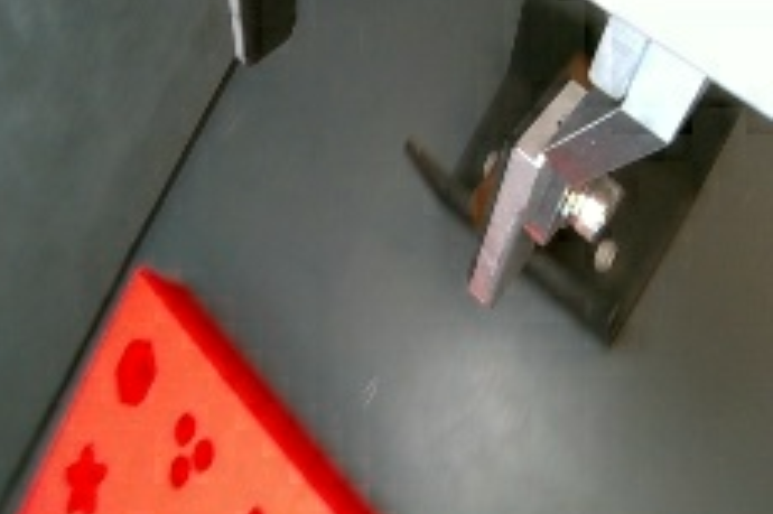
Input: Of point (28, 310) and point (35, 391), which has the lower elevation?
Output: point (35, 391)
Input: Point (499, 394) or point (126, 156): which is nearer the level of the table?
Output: point (499, 394)
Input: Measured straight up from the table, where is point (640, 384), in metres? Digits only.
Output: 0.000
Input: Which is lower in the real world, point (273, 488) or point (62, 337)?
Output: point (62, 337)
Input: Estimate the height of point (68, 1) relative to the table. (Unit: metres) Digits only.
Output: 0.099
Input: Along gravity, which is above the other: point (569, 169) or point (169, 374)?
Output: point (569, 169)
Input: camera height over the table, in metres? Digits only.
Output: 0.325
